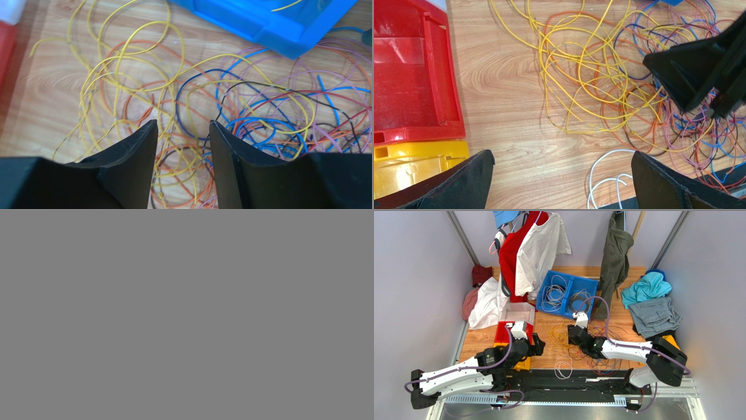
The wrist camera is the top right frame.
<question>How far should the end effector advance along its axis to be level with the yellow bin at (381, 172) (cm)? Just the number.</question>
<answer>3.5</answer>
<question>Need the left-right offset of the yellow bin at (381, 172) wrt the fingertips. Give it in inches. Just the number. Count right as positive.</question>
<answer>-6.5</answer>
